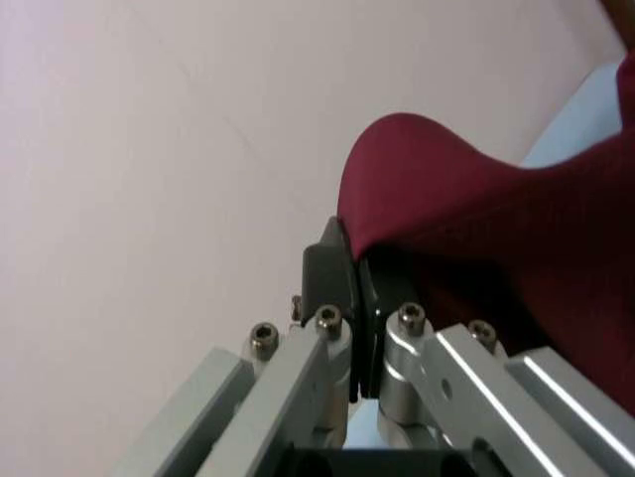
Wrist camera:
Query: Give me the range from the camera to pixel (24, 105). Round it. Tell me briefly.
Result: That's 0.67 meters.
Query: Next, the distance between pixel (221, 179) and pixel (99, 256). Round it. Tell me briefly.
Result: It comes to 0.31 meters.
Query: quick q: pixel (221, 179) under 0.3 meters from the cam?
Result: no
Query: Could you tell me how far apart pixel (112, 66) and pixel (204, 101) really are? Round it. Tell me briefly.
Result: Somewhere around 0.20 meters.
